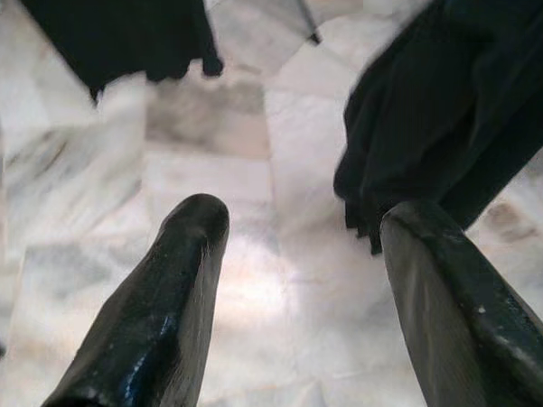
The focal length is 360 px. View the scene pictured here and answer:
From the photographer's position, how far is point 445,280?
65 millimetres

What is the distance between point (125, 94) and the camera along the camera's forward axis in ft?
2.981

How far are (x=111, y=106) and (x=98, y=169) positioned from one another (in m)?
0.179

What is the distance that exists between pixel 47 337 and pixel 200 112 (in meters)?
0.574

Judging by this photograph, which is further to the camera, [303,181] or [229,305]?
[303,181]

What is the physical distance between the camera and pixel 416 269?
2.99 inches

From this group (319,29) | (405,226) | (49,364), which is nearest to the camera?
(405,226)

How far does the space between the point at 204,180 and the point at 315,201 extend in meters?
0.254

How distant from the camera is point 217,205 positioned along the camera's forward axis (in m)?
0.094

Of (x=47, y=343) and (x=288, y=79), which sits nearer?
(x=47, y=343)

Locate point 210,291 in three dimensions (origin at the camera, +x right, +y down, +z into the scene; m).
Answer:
(-0.014, 0.020, 0.080)

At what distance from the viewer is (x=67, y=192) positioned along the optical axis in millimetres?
794

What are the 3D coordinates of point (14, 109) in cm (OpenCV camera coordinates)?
(-62.8, -22.9, 88.2)

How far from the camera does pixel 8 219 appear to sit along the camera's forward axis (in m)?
0.766

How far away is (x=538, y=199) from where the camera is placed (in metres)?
0.855

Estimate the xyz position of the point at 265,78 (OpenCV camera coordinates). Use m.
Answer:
(-0.016, -0.326, 0.944)

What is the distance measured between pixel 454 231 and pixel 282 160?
780mm

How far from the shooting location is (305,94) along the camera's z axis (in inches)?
36.52

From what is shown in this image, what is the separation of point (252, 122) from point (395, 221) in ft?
2.713

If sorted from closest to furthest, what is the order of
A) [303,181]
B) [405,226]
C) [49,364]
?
1. [405,226]
2. [49,364]
3. [303,181]

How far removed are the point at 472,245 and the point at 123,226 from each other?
2.560 ft

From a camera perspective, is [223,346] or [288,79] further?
[288,79]

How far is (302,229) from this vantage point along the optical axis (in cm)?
78.3
